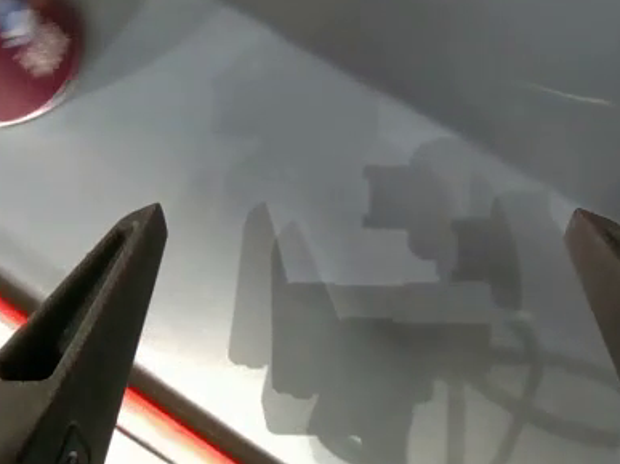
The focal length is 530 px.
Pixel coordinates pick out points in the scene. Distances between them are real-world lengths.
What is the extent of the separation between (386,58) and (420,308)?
0.112 m

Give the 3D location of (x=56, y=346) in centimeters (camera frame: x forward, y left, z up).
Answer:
(8.5, 4.1, -1.9)

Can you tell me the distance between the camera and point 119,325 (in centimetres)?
9.8

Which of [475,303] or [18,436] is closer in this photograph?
[18,436]

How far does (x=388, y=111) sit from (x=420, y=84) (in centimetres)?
2.0

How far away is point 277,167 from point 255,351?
76 mm

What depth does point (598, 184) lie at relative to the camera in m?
0.212

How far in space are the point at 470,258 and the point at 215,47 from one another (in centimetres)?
14.5

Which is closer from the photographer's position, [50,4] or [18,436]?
[18,436]

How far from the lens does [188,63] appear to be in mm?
234

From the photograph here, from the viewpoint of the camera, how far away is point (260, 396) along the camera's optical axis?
0.195 metres

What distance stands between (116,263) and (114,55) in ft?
0.546

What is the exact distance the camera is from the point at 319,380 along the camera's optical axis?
0.641 feet

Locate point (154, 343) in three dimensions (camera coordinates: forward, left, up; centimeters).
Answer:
(20.2, 5.9, -4.3)

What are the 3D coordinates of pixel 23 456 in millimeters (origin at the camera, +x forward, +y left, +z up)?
(64, 35, -28)

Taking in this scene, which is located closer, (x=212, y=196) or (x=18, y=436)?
(x=18, y=436)

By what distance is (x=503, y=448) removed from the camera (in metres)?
0.187

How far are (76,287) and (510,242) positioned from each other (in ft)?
0.547

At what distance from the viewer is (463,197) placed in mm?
213

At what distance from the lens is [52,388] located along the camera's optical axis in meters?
0.073

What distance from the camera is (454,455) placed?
18.7 cm
